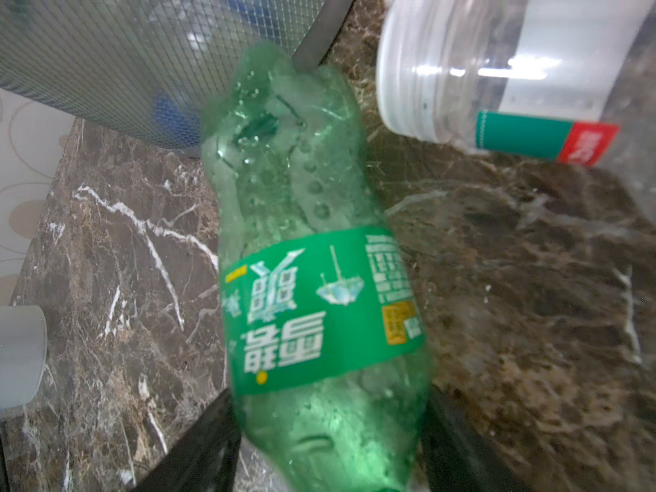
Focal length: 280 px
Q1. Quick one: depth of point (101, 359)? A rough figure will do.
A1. 22 cm.

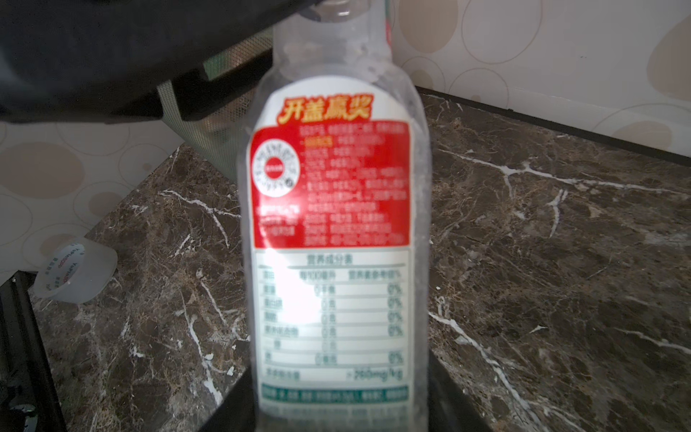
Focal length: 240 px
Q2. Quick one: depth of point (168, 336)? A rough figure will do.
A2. 34 cm.

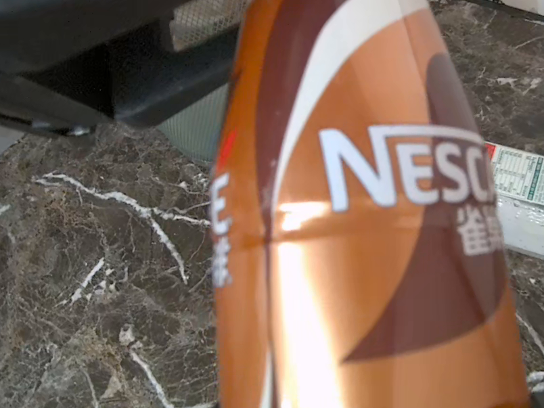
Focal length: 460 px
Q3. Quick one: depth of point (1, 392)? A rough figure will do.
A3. 43 cm.

